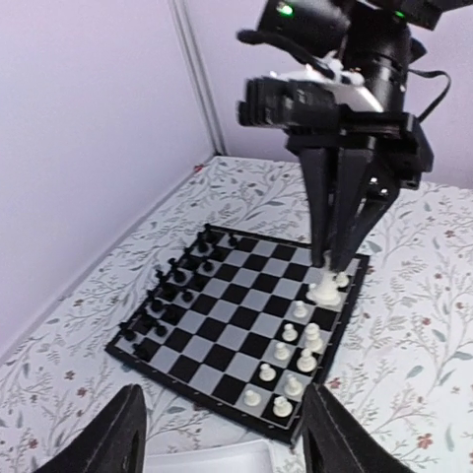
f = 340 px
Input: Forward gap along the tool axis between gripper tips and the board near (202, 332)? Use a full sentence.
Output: To be level with the board near (202, 332), the gripper must still advance 10.2in.
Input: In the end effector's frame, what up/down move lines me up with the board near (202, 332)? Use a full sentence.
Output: The TCP, moving up or down in the tool frame to center on the board near (202, 332), needs to go 8.2in down.
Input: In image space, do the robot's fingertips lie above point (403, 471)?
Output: Yes.
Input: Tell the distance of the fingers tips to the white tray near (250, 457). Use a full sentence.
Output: Right now, the white tray near (250, 457) is 10.6in from the gripper tips.
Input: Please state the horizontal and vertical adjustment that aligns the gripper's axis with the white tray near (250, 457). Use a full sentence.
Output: To line the gripper up with the white tray near (250, 457) in its own frame, it should move 1.1in right and 9.8in down.
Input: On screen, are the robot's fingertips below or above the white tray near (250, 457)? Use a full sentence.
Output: The robot's fingertips appear above the white tray near (250, 457) in the picture.
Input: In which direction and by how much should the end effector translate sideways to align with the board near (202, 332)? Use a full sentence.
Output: Laterally, the board near (202, 332) lies away from the gripper tips by 1.1in left.
